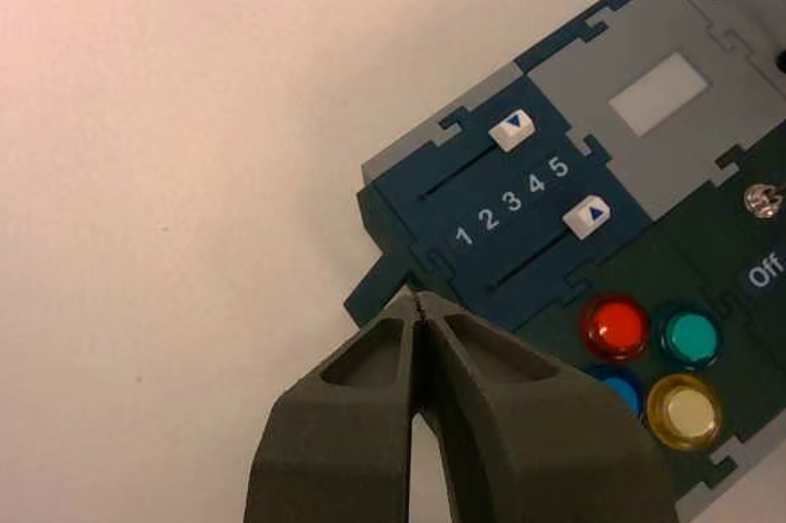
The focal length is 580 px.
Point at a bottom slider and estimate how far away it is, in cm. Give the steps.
Pixel: (588, 217)
Edges: (571, 229), (605, 201)
Size in pixels = sqrt((605 - 571)^2 + (229 - 201)^2) = 44 px
Real size: about 2.0 cm
Depth = focal length * real size / size in pixels = 580 * 2.0 / 44 = 26.4 cm
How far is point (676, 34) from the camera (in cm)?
30.6
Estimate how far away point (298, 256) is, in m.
0.37
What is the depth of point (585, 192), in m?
0.29
